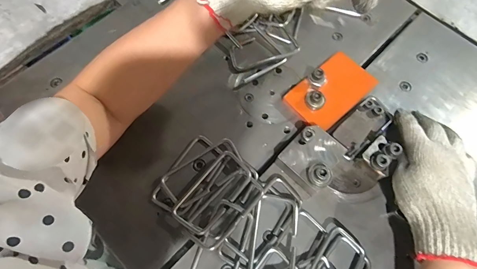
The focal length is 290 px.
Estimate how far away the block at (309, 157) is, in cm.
37.0
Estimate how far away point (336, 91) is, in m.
0.413
